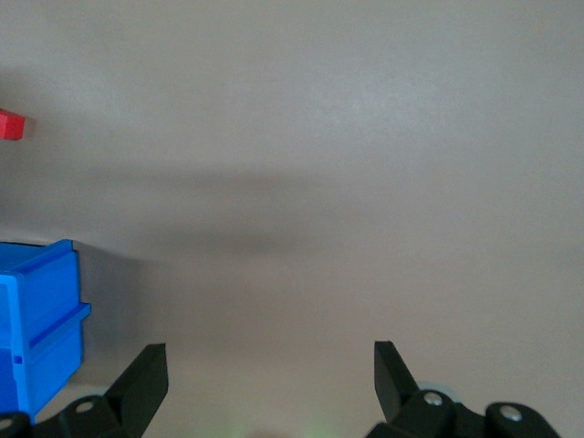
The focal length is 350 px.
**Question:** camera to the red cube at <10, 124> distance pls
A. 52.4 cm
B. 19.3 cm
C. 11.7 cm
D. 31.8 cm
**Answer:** A.

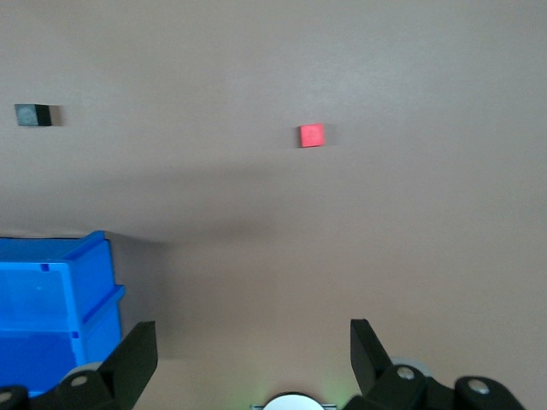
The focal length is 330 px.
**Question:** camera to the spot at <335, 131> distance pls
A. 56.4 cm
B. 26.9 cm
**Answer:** A.

